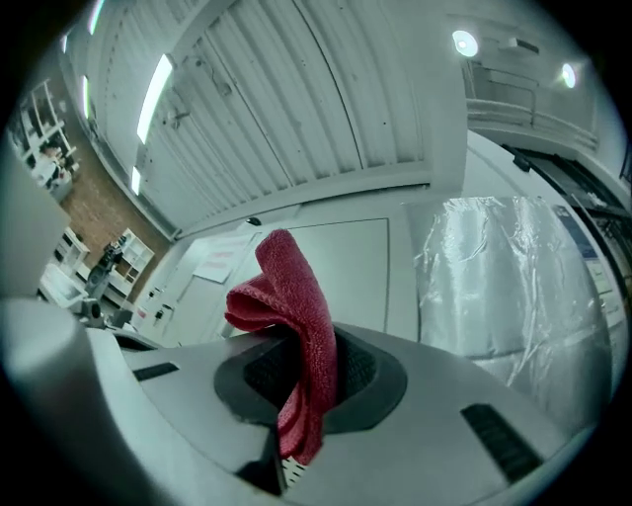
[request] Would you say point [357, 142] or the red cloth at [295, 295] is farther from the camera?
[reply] point [357, 142]
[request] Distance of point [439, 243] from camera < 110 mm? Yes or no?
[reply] no
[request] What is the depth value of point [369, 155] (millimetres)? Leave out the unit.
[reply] 1037
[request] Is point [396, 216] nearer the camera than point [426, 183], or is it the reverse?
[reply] point [396, 216]
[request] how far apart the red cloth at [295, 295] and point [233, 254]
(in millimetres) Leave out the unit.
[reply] 343
